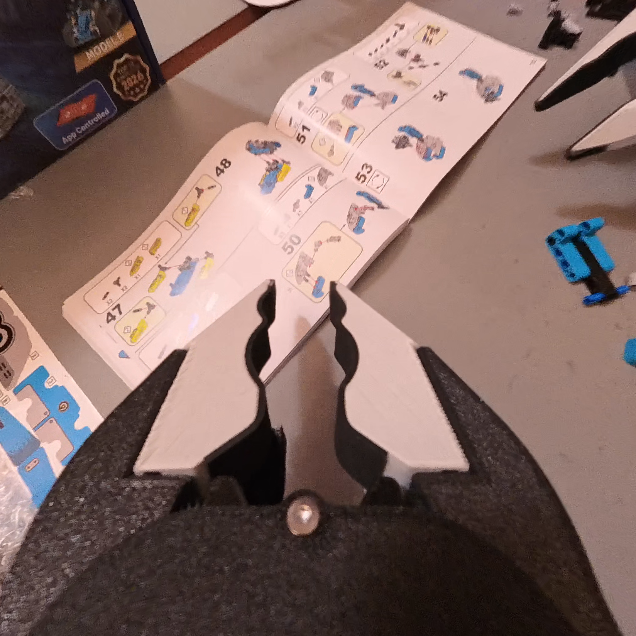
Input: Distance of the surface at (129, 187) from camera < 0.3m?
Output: Yes
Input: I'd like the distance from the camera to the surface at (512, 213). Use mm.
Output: 205
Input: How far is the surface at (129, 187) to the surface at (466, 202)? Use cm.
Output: 23.2
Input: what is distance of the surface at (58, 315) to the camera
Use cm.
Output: 18.7
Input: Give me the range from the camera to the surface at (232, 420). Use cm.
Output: 7.1
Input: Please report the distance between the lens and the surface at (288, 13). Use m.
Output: 0.267
